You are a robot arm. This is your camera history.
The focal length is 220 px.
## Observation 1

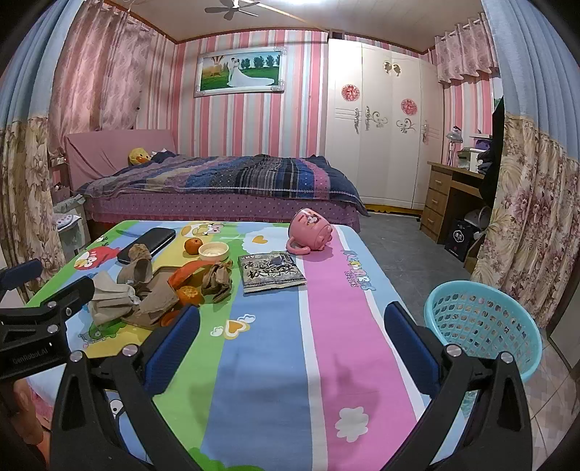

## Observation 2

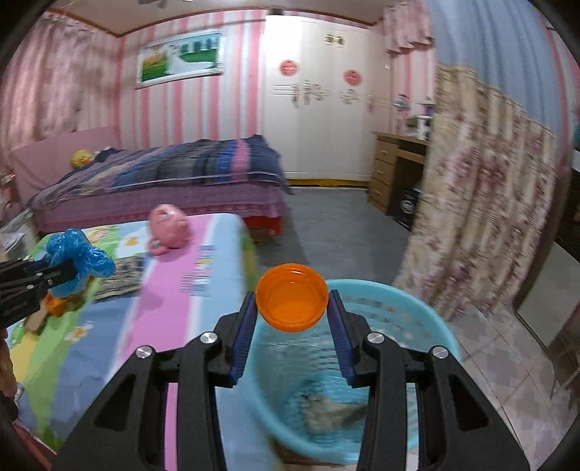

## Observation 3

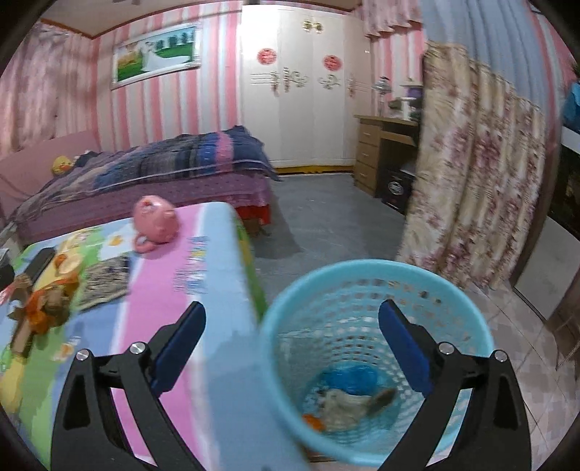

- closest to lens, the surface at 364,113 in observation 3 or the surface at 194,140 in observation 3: surface at 194,140 in observation 3
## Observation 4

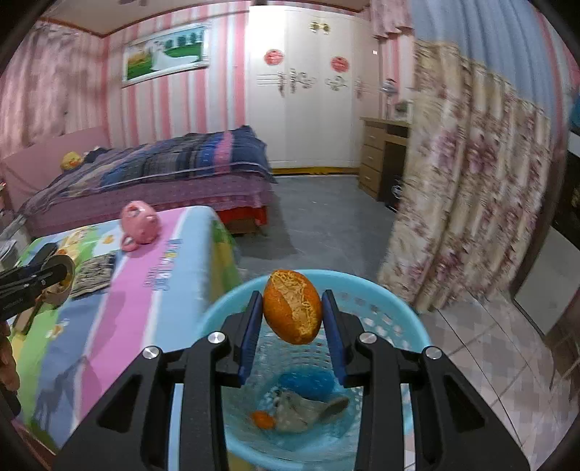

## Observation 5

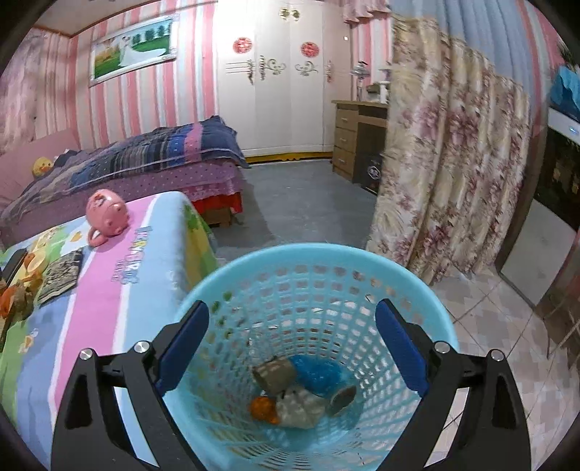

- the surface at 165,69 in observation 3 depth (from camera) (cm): 194.4
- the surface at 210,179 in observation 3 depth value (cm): 102.0
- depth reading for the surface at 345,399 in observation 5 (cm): 25.3
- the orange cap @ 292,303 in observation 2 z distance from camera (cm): 11.4
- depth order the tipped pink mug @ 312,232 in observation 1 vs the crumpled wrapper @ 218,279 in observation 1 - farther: tipped pink mug
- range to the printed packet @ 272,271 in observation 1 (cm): 36.4
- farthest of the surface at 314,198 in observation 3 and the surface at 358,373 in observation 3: surface at 314,198 in observation 3
